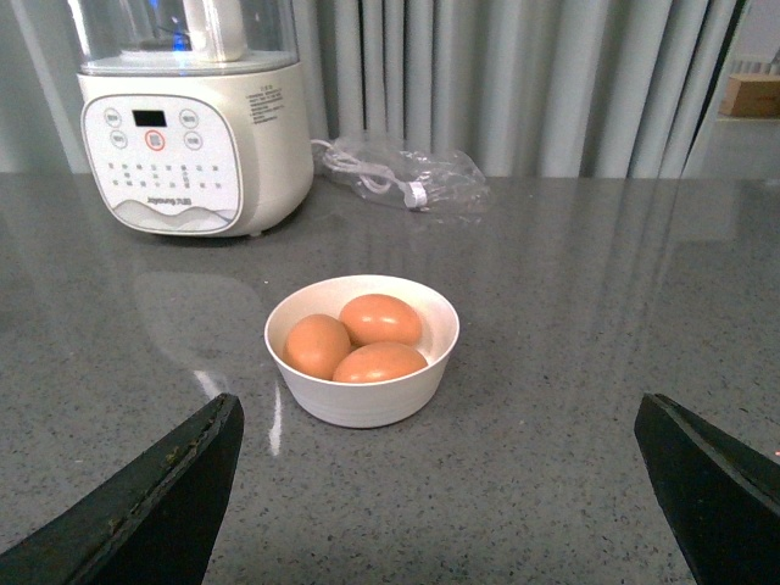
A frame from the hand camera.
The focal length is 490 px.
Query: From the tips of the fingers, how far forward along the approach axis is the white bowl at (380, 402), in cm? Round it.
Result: 13 centimetres
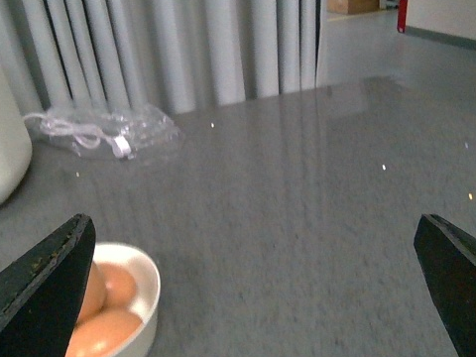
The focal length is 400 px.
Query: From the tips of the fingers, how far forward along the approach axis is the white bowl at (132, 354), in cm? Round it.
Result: 8 centimetres
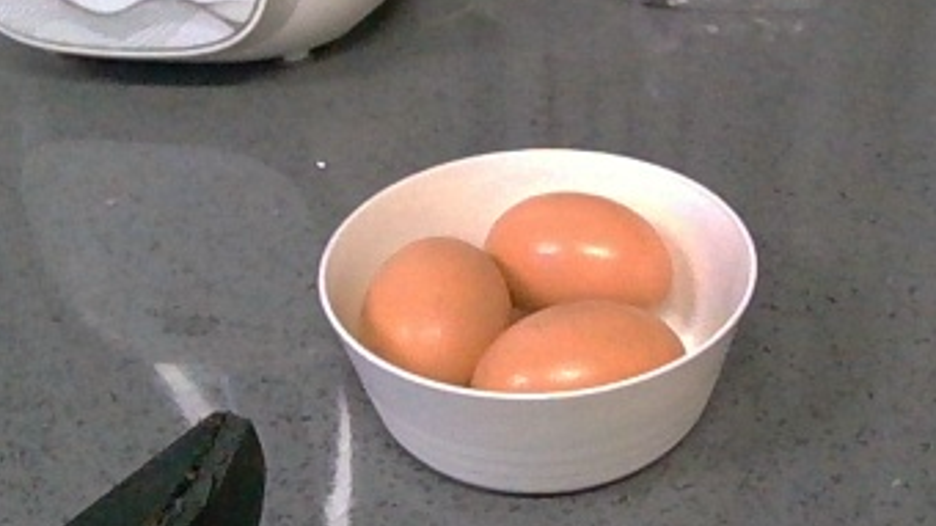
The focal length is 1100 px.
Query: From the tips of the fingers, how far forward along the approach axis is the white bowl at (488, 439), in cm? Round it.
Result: 13 centimetres
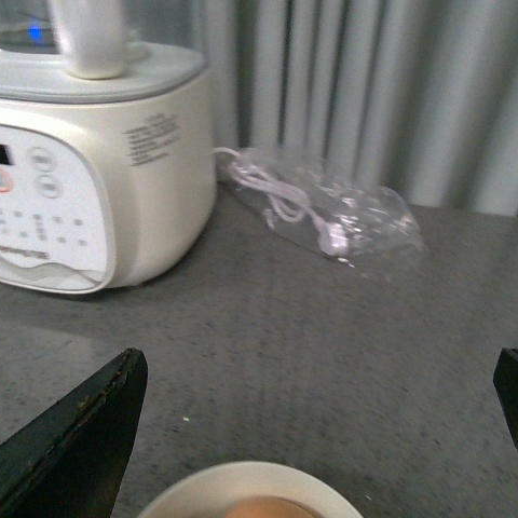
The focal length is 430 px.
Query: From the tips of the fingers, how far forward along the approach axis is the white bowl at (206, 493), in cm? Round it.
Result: 4 centimetres
